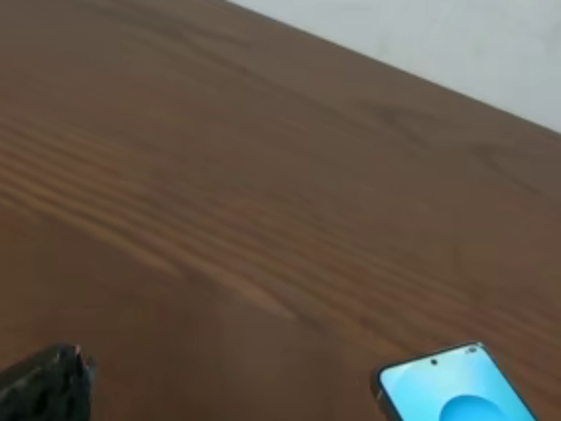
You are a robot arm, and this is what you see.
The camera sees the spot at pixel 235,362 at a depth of 29.7 centimeters.
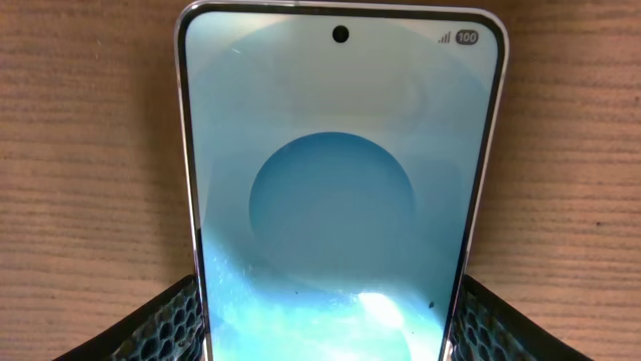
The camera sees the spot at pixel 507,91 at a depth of 7.7 centimeters.
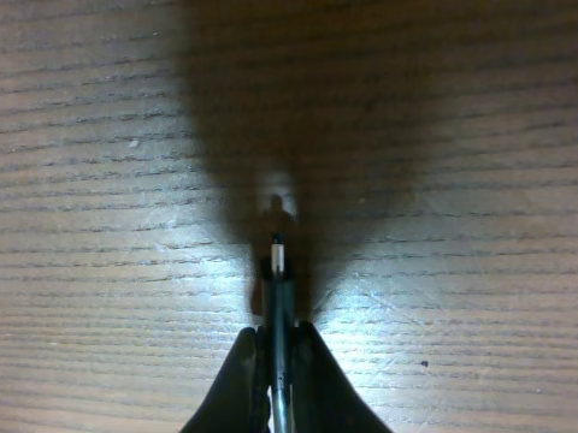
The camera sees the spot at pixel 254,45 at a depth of 6.1 centimeters.
